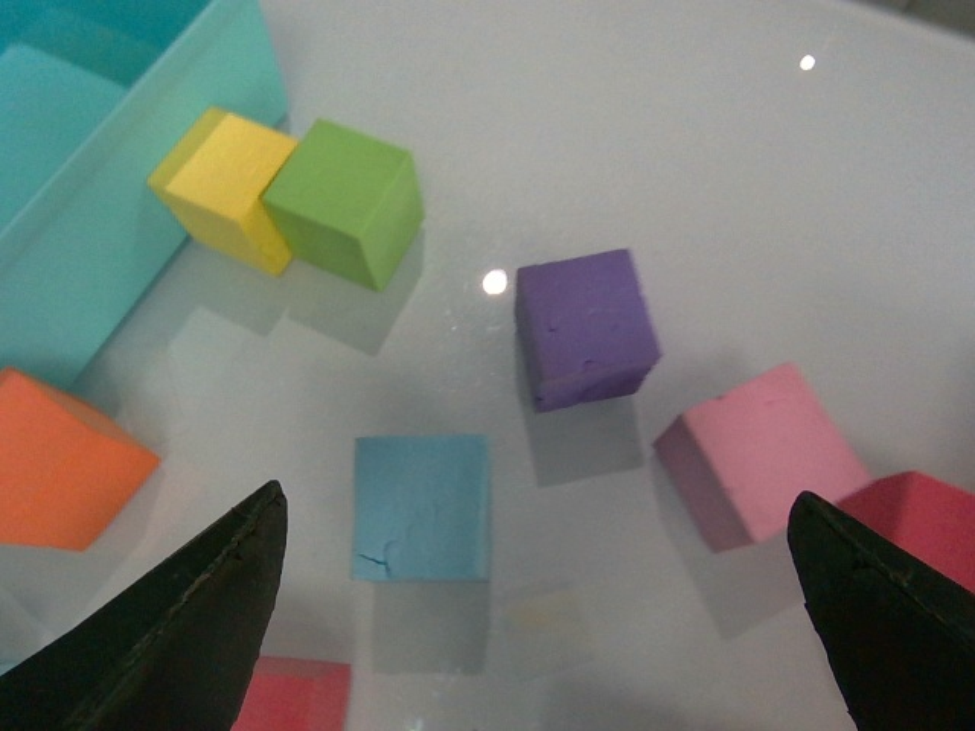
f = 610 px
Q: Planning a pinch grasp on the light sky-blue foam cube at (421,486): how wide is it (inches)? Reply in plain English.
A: The light sky-blue foam cube at (421,486) is approximately 2.2 in in width.
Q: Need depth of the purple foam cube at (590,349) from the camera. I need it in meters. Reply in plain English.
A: In this image, the depth of the purple foam cube at (590,349) is roughly 0.279 m.
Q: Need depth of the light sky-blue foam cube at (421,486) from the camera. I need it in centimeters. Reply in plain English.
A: In this image, the depth of the light sky-blue foam cube at (421,486) is roughly 26.0 cm.
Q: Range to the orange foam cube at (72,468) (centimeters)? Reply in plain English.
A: Seen from the camera, the orange foam cube at (72,468) lies at a depth of 27.7 cm.
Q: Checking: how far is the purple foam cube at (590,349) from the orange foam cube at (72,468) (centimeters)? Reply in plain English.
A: The vector from the purple foam cube at (590,349) to the orange foam cube at (72,468) has a length of 24.5 cm.
